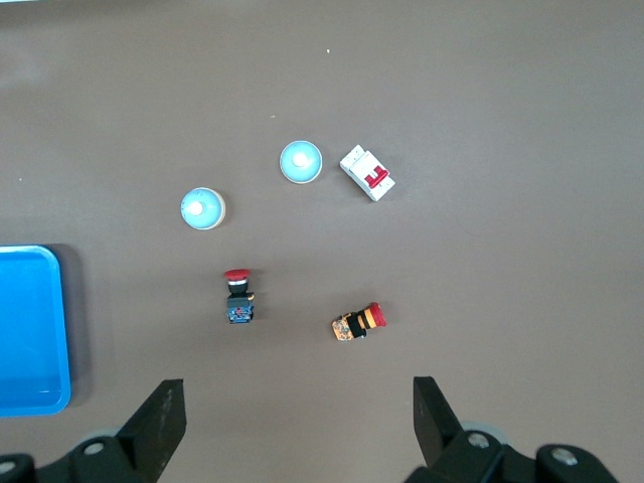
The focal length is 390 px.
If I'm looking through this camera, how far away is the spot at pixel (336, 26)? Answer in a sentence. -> Relative to the camera, the spot at pixel (336, 26) sits at a depth of 58 cm.
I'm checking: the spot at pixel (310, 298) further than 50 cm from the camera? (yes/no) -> Yes.
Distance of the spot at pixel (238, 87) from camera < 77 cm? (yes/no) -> Yes.
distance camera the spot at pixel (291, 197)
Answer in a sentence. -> Along the camera's viewing axis, the spot at pixel (291, 197) is 60 cm out.
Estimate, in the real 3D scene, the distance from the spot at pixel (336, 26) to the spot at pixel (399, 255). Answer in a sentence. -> In the real scene, the spot at pixel (336, 26) and the spot at pixel (399, 255) are separated by 36 cm, point to point.
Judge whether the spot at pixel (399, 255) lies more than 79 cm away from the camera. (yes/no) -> No.
